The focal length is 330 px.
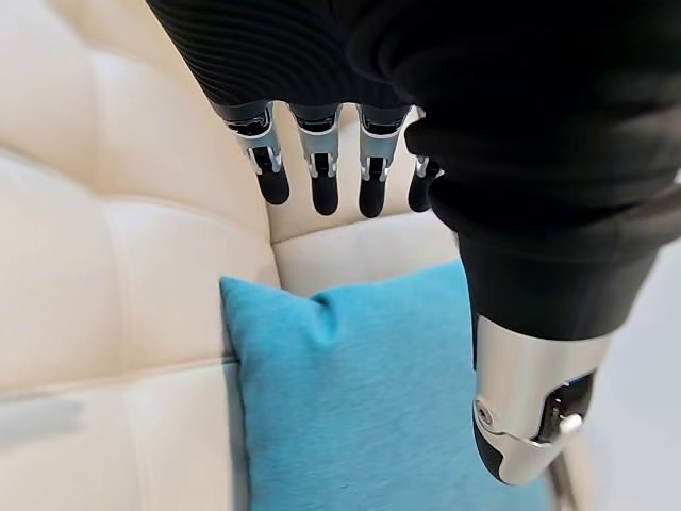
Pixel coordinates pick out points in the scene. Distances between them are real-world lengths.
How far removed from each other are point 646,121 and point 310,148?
0.142m

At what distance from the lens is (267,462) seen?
319 mm

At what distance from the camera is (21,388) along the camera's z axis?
188mm

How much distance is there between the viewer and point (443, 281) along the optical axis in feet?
1.547

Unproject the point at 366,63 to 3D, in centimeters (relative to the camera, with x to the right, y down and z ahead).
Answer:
(0.3, -3.9, 6.2)

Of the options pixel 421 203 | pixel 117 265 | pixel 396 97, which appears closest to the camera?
pixel 396 97

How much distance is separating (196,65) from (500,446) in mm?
117

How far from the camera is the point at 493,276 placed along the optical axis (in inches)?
2.37

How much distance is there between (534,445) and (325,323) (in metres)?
0.310

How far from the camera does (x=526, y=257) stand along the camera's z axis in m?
0.054

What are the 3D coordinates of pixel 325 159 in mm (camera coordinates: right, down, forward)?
(-12, -60, 173)

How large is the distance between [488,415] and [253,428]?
0.308 m

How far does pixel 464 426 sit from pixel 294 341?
0.682ft

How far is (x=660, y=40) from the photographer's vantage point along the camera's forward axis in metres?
0.038

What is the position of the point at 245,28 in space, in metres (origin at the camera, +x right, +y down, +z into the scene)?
(-0.021, -0.051, 0.068)

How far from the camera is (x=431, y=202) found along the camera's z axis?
0.066 m

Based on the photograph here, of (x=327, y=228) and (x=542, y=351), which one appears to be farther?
(x=327, y=228)

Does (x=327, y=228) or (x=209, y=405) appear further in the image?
(x=327, y=228)

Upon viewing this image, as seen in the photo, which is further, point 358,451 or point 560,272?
point 358,451

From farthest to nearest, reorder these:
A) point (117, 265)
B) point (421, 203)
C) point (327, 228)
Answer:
point (327, 228), point (117, 265), point (421, 203)

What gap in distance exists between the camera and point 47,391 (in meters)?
0.198

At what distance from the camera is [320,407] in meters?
0.336

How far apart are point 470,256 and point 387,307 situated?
0.345m
